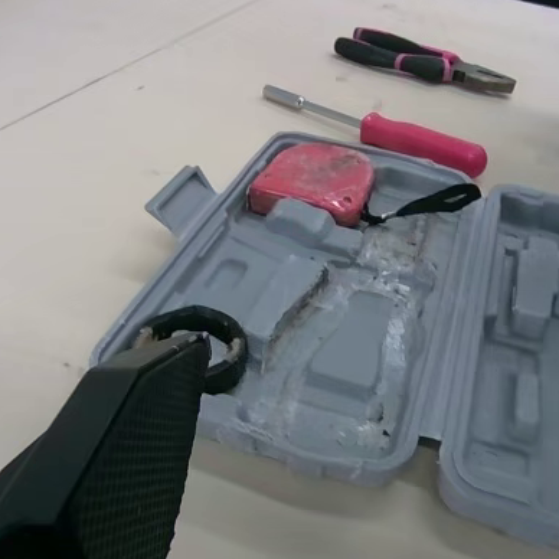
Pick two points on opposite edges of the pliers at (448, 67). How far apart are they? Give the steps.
True size ≈ 15.8 cm
Edge pixels: (337, 39), (514, 84)
Size in the image = √((514 - 337)² + (84 - 39)²) = 183 px
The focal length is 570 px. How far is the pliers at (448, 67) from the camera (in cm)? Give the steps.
Distance = focal length × true size / size in the image = 570 × 15.8 / 183 = 49.2 cm
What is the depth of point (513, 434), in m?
0.205
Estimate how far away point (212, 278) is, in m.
0.248
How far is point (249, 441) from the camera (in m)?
0.186
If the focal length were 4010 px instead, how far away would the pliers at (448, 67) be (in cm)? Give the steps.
Distance = focal length × true size / size in the image = 4010 × 15.8 / 183 = 346.2 cm
